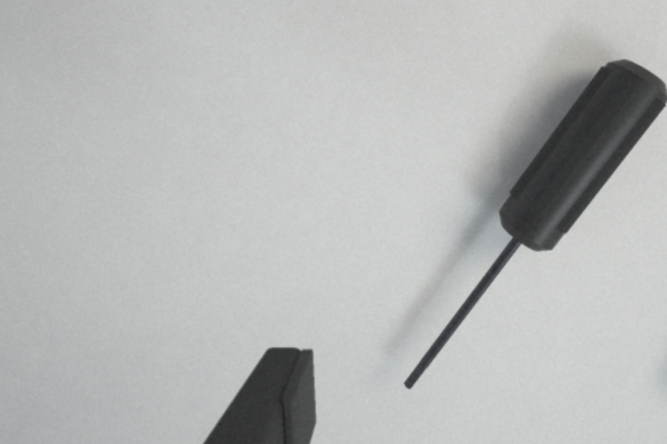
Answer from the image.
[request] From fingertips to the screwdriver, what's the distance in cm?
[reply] 7.2 cm.
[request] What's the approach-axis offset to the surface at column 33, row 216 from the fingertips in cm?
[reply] 9.1 cm.
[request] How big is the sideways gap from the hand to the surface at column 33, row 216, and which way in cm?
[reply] Left by 15.6 cm.
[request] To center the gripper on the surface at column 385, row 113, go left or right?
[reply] Left.
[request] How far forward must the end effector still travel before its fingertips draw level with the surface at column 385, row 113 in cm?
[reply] 8.7 cm.
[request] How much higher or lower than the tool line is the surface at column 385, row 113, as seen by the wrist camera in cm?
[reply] Up by 3.9 cm.
